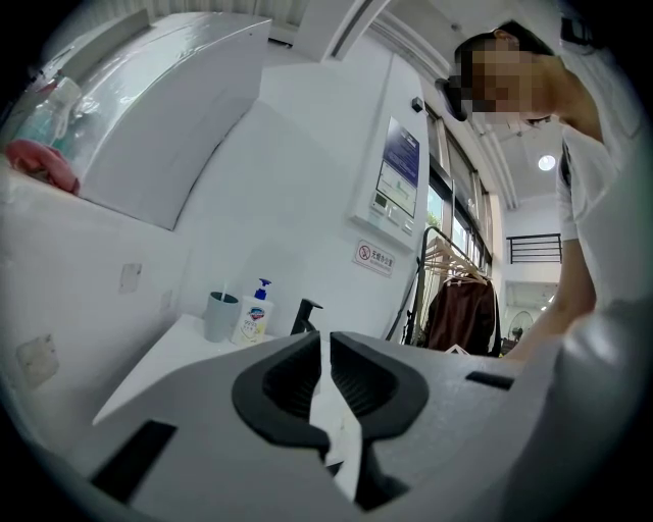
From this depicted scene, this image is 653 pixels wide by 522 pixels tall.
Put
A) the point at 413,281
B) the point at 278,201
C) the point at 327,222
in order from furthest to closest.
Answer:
the point at 413,281
the point at 327,222
the point at 278,201

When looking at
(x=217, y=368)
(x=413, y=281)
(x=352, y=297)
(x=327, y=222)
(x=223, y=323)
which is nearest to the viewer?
(x=217, y=368)

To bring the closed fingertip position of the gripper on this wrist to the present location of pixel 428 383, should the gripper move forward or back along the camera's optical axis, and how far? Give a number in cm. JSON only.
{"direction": "back", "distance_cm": 6.7}

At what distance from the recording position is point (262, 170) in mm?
510

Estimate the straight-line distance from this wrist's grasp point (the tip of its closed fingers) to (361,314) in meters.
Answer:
0.64

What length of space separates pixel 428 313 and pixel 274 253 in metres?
1.45

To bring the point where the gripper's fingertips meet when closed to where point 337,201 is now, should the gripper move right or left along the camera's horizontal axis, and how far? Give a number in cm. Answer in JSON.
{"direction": "right", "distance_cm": 4.9}

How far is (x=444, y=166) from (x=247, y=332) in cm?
296.2

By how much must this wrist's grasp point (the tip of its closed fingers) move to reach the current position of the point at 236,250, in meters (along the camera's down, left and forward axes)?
(-0.082, 0.304, 0.369)

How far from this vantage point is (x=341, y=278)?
0.65 metres

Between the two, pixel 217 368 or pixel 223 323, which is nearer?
pixel 217 368

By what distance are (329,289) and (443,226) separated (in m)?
1.87

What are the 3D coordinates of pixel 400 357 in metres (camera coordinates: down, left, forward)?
(0.050, -0.038, 0.065)

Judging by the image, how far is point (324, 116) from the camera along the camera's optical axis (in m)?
0.62

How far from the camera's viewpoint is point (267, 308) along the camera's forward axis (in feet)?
1.35

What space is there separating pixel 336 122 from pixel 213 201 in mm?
699

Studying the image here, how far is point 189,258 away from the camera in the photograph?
0.41 metres

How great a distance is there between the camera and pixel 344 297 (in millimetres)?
650

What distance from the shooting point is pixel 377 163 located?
27.43 inches

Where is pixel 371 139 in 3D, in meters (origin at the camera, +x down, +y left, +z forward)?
(-0.688, -0.275, 0.733)

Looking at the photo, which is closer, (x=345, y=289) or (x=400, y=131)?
(x=345, y=289)

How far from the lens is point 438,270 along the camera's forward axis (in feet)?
3.84

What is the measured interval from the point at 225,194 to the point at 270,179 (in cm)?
17.1

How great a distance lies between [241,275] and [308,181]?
44.2cm

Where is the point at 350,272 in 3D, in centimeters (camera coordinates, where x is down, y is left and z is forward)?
(6.1, -11.6, 66.3)

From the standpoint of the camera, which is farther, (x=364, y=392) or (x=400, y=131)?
(x=400, y=131)

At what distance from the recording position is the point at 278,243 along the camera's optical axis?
53.9cm
